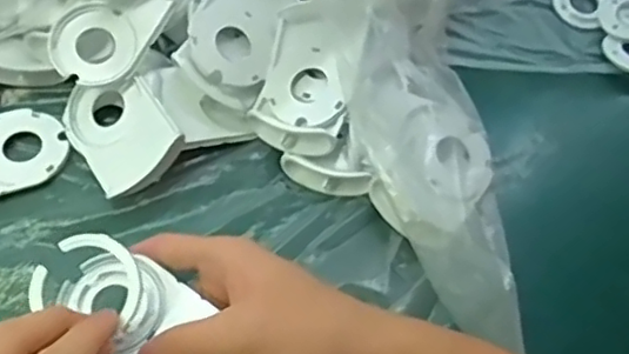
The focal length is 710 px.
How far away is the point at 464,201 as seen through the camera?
0.41 meters

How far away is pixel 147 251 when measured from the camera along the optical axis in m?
0.35

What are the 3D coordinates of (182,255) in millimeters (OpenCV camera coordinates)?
(-65, 39, 350)

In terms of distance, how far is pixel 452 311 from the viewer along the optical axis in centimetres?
37.8

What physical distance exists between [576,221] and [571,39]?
14.1 cm

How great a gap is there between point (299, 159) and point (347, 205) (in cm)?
4.0

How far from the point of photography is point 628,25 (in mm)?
498

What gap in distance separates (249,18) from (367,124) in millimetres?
113

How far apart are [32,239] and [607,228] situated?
350 millimetres

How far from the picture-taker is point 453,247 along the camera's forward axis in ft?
1.29

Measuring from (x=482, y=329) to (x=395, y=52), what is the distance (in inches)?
6.94

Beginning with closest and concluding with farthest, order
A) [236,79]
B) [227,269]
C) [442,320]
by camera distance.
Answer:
[227,269] → [442,320] → [236,79]

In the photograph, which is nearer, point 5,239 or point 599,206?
point 5,239

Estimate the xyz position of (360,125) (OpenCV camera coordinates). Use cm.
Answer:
(2.6, -2.9, 39.8)

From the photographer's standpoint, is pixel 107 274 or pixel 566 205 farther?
pixel 566 205

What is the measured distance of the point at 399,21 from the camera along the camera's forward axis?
445 mm

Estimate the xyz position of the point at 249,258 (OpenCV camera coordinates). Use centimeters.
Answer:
(-3.1, 3.9, 33.7)

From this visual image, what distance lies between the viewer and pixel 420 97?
1.455ft

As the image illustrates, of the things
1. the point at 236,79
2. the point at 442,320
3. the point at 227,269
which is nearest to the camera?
the point at 227,269

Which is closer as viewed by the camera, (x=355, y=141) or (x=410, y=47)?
(x=355, y=141)

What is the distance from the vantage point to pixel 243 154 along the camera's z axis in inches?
17.28

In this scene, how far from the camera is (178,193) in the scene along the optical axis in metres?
0.42

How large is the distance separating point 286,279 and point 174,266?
62mm
